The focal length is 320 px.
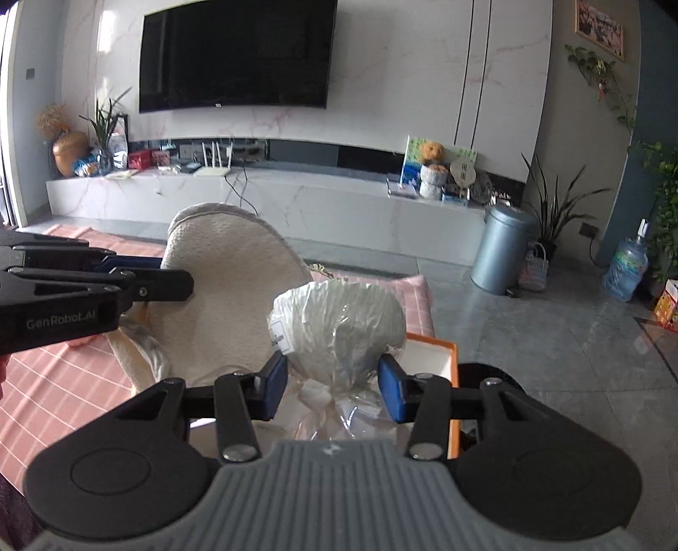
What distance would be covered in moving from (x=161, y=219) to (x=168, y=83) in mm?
834

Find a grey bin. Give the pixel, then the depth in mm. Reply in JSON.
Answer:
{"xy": [500, 254], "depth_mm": 1315}

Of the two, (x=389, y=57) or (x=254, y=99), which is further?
(x=254, y=99)

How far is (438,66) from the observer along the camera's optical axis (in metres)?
1.282

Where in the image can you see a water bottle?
[625, 271]

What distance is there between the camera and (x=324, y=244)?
164.6 cm

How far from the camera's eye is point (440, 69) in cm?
128.8

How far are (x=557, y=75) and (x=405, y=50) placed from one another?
89.4cm

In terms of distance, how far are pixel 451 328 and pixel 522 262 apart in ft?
1.719

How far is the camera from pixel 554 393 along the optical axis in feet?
2.973

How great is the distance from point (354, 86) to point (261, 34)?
1.875 ft

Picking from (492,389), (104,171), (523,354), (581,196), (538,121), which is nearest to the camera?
(492,389)

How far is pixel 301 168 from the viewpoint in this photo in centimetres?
168.3

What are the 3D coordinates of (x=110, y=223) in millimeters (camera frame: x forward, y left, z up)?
(1692, 1477, 415)

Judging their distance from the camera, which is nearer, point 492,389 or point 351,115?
point 492,389

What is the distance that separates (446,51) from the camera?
122.7cm

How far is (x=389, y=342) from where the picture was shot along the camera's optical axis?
143 mm

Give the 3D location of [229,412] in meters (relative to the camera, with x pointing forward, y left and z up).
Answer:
(0.075, 0.027, -0.033)

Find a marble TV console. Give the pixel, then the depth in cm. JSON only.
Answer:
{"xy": [296, 199], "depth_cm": 153.9}

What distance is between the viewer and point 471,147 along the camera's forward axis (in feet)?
4.868
